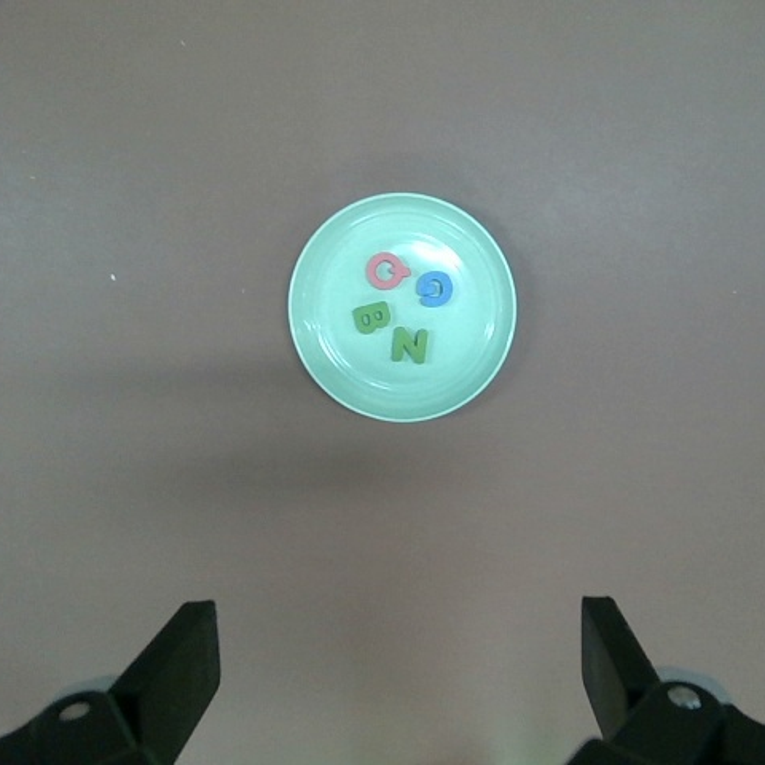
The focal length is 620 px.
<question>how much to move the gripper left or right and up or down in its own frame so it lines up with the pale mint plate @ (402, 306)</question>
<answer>0.8 inches to the left / 3.3 inches up.</answer>
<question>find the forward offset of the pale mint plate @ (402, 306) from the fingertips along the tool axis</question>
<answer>16.0 inches.</answer>
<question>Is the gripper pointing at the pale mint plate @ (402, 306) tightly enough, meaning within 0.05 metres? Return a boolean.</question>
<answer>False</answer>
